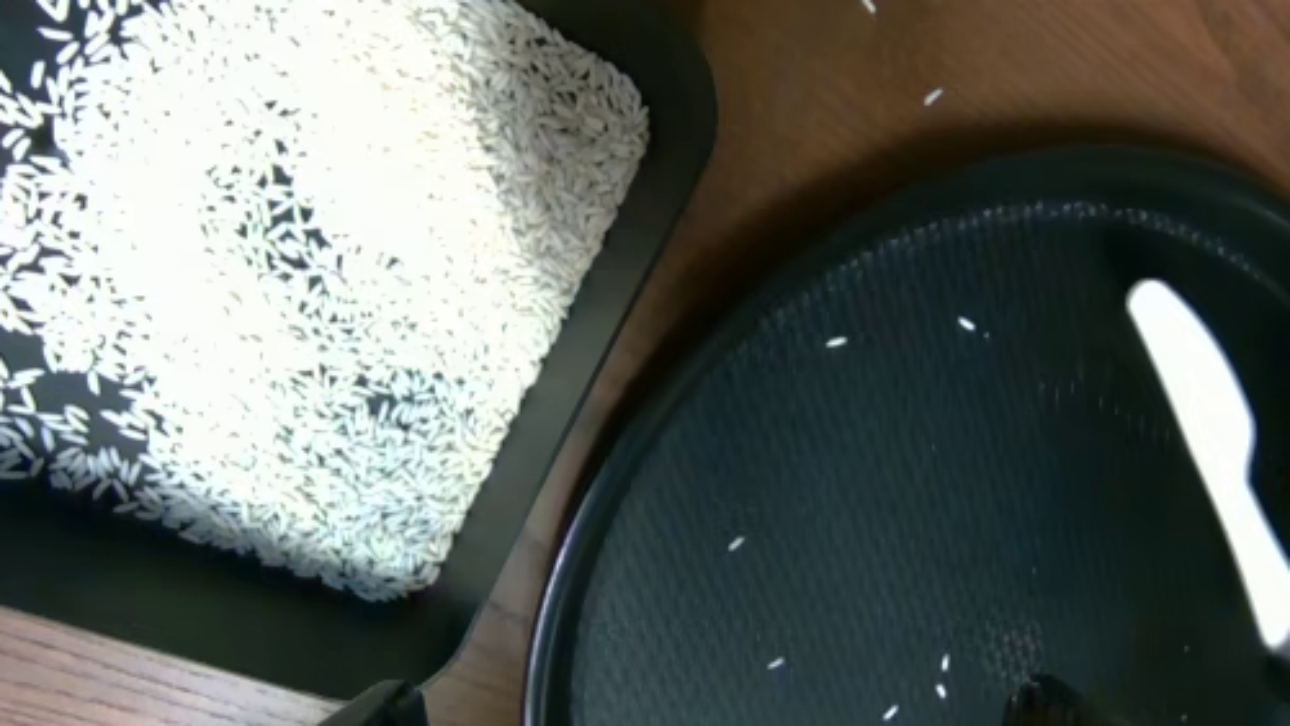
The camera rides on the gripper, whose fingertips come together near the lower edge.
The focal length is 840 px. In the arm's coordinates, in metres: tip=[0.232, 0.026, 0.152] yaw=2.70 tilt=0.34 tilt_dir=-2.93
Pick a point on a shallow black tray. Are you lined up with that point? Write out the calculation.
Shallow black tray: pixel (29, 549)
Going straight down, the gripper lands at: (572, 415)
Gap right in the image ≈ -0.134 m
Gap up in the image ≈ -0.025 m
Image right, in the arm's axes = (cos(yaw), sin(yaw)) = (cos(2.70), sin(2.70)) = (-0.904, 0.427)
Image up, in the arm's axes = (-sin(yaw), cos(yaw)) = (-0.427, -0.904)
Move = gap right × image right + gap up × image up = -0.134 × (-0.904, 0.427) + (-0.025) × (-0.427, -0.904) = (0.132, -0.035) m
Target = tip + move = (0.232, 0.026) + (0.132, -0.035) = (0.364, -0.009) m
Length of the move = √(0.132² + (-0.035)²) = 0.137 m
Lined up (within 0.02 m)? 0.137 ≥ 0.02, so no
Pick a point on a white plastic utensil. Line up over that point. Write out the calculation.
White plastic utensil: pixel (1185, 351)
Going straight down, the gripper lands at: (572, 415)
Gap right in the image ≈ 0.215 m
Gap up in the image ≈ 0.012 m
Image right, in the arm's axes = (cos(yaw), sin(yaw)) = (cos(2.70), sin(2.70)) = (-0.904, 0.427)
Image up, in the arm's axes = (-sin(yaw), cos(yaw)) = (-0.427, -0.904)
Move = gap right × image right + gap up × image up = 0.215 × (-0.904, 0.427) + 0.012 × (-0.427, -0.904) = (-0.199, 0.081) m
Target = tip + move = (0.232, 0.026) + (-0.199, 0.081) = (0.033, 0.107) m
Length of the move = √((-0.199)² + 0.081²) = 0.215 m
Lined up before moving (within 0.02 m)? 0.215 ≥ 0.02, so no
